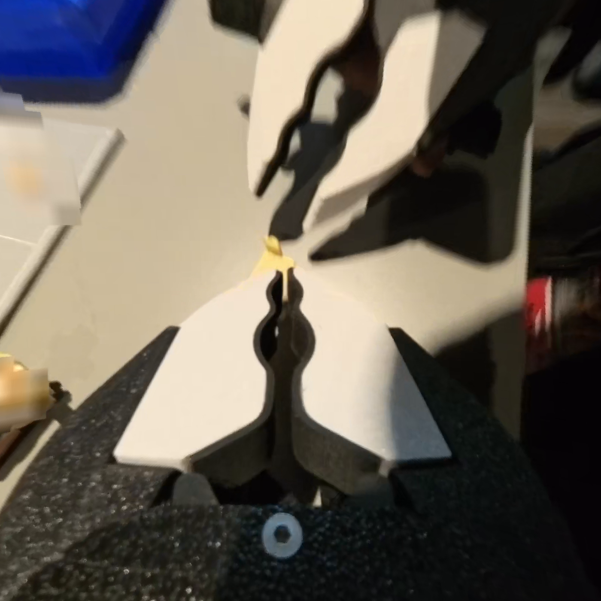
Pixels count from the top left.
Q: From the camera, how far is pixel [120, 247] (m)?
A: 0.196
Q: Estimate the distance between the camera and pixel [117, 377]. (Unit: m)
A: 0.077
Q: Range to pixel [447, 468] (m)?
A: 0.064
Q: So how far is pixel [117, 377] from pixel [447, 468] (m)?
A: 0.071
Q: Let me know the depth of pixel [530, 270]. (Unit: m)
A: 0.172
